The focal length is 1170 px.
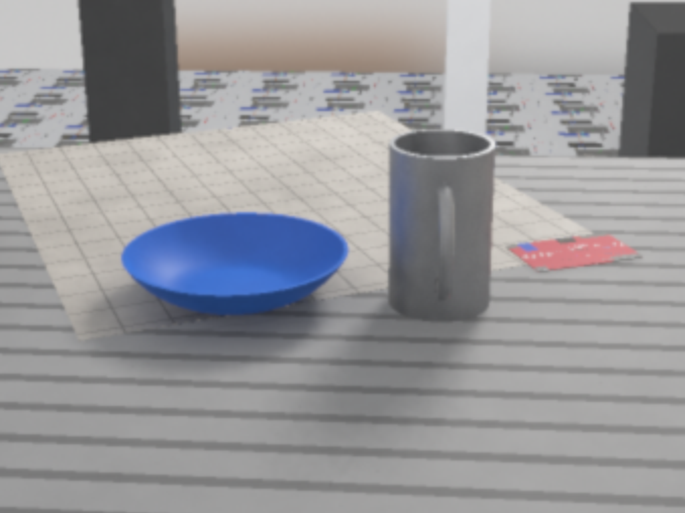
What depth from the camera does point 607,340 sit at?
2.403 ft

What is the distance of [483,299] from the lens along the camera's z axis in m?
0.768

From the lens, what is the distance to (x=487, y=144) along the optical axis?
75.5cm

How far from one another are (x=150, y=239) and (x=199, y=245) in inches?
1.52

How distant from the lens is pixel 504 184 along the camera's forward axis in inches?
40.15

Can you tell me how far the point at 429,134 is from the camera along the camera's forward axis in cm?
77.7

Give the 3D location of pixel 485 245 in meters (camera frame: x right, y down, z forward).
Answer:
(0.092, -0.007, 0.754)

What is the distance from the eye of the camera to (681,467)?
0.596 m

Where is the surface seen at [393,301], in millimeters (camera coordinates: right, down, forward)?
(33, 30, 775)

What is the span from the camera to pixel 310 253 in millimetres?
830

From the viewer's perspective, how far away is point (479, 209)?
738mm

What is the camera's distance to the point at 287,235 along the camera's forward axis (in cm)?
84.9

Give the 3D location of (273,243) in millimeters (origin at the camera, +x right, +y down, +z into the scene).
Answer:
(-50, -10, 850)
